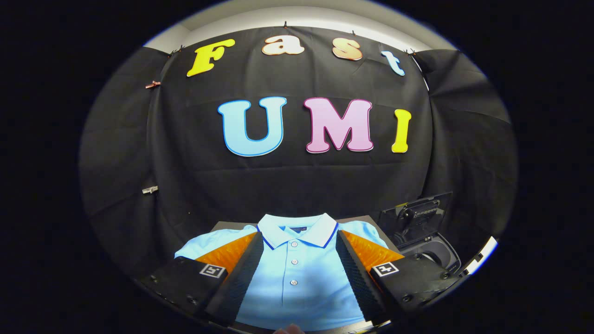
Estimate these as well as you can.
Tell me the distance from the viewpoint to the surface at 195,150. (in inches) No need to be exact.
26 inches.
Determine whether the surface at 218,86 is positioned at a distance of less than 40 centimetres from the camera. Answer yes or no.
no
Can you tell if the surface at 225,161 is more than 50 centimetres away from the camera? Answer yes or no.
yes
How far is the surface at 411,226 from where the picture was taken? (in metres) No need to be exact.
0.37 metres, roughly.
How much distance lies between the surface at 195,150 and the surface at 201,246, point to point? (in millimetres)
Estimated: 658 millimetres.
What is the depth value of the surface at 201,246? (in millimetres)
Estimated at 202 millimetres.
